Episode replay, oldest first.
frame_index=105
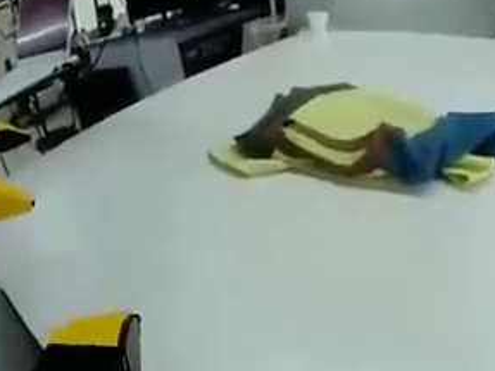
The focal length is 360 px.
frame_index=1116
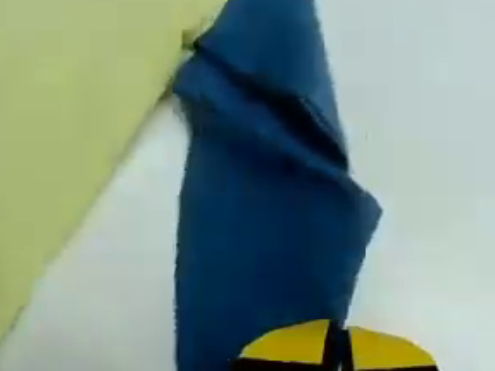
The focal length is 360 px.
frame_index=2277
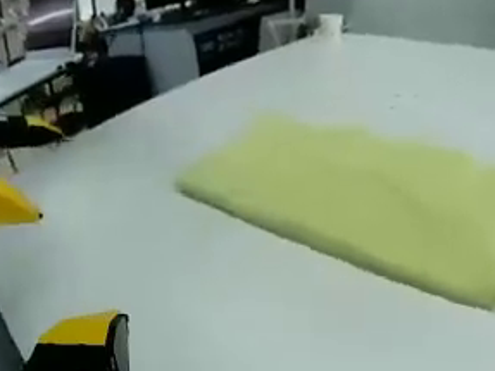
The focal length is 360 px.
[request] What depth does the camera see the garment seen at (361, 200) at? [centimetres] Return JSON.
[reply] {"estimate_cm": 34.3}
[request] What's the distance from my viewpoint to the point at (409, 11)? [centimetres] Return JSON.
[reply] {"estimate_cm": 230.9}
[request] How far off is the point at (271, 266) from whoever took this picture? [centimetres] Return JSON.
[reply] {"estimate_cm": 30.0}
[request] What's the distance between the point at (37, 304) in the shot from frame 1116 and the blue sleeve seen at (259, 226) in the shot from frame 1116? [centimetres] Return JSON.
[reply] {"estimate_cm": 12.1}
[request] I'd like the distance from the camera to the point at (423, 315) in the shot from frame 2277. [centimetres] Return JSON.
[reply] {"estimate_cm": 22.7}
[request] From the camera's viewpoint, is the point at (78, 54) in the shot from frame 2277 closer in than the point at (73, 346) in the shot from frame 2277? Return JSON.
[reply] {"estimate": false}
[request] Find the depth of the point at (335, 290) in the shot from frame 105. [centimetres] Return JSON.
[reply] {"estimate_cm": 24.2}
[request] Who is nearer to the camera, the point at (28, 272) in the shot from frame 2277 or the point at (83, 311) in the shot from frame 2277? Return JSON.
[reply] {"estimate": "point at (83, 311) in the shot from frame 2277"}
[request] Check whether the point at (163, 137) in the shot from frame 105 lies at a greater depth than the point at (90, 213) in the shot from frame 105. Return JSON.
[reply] {"estimate": true}
